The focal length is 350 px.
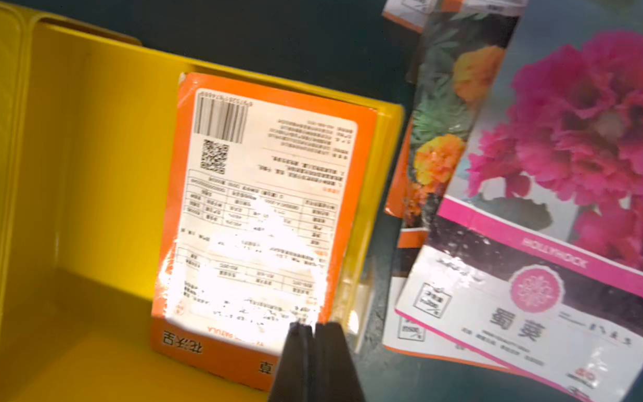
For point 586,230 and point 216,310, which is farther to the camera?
point 216,310

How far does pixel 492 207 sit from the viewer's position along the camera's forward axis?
0.184 metres

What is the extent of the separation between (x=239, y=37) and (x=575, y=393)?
0.838ft

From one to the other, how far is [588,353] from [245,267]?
184mm

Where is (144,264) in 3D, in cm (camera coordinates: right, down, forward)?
(-11.6, 3.7, 22.8)

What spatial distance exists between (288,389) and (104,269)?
20.8 centimetres

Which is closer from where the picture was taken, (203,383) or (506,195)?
(506,195)

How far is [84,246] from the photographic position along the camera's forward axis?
22.8 cm

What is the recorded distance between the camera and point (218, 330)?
0.226 meters

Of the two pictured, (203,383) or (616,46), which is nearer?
(616,46)

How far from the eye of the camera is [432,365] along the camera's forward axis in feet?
0.731

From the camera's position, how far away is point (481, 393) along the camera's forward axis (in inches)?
8.74

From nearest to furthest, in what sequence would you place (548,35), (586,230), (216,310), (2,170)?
1. (2,170)
2. (548,35)
3. (586,230)
4. (216,310)

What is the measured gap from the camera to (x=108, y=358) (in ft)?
0.732

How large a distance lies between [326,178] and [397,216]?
0.046m

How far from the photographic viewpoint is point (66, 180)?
0.218 m

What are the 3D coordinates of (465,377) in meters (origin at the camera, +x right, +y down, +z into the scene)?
(0.082, 0.093, 0.222)

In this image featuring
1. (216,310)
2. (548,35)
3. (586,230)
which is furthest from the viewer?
(216,310)

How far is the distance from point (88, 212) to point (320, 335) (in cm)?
20.1

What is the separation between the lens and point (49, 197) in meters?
0.212

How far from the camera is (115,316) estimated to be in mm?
238

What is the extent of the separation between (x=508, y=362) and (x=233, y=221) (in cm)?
16.6

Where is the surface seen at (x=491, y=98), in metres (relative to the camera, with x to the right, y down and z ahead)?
(0.082, -0.047, 0.171)
